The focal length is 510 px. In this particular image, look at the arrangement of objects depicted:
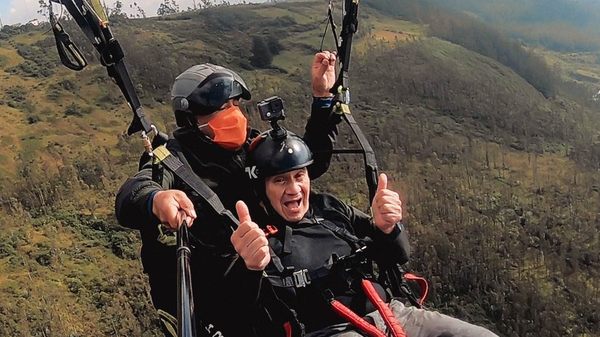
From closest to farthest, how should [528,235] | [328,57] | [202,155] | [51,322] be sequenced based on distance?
[202,155]
[328,57]
[51,322]
[528,235]

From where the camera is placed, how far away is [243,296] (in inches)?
136

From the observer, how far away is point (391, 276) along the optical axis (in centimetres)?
411

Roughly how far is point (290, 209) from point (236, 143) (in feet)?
2.61

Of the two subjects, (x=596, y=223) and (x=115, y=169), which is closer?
(x=115, y=169)

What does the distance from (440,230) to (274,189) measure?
41681mm

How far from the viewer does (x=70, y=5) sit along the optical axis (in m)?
3.90

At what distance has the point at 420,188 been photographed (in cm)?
5133

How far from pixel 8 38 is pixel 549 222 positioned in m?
65.4

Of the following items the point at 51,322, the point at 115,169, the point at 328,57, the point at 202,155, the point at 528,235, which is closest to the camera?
the point at 202,155

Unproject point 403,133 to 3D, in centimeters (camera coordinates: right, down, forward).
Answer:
(1153, -411, 6262)

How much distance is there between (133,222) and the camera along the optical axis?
3.25 meters

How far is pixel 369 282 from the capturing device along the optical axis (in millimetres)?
3805

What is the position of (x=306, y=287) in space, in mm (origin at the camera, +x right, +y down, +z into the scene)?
(25, 826, 3647)

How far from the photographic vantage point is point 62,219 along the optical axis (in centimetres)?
3136

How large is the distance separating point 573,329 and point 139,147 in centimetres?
3431

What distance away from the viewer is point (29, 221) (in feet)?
99.8

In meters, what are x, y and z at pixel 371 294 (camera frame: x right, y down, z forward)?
(0.46, 0.85, 3.67)

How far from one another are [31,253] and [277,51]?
5647 cm

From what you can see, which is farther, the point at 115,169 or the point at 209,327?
the point at 115,169

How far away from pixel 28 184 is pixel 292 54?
51855 millimetres

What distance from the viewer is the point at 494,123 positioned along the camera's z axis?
254 feet

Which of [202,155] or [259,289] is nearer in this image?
[259,289]
